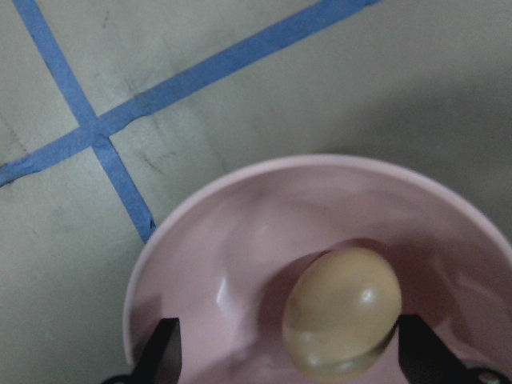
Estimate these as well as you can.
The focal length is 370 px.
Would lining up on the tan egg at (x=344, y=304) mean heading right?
Yes
